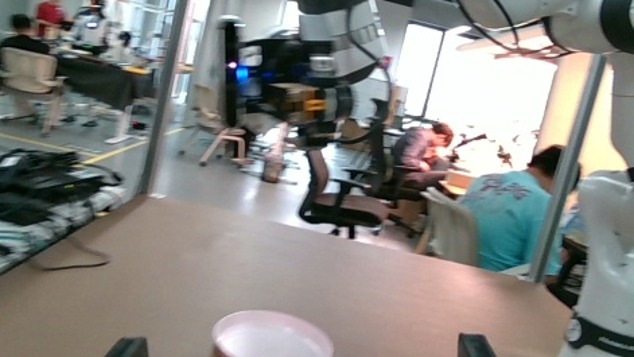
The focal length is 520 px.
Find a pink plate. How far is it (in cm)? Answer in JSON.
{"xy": [272, 344], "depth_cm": 80.8}
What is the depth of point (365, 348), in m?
0.893
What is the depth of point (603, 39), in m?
0.718
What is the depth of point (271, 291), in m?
1.032
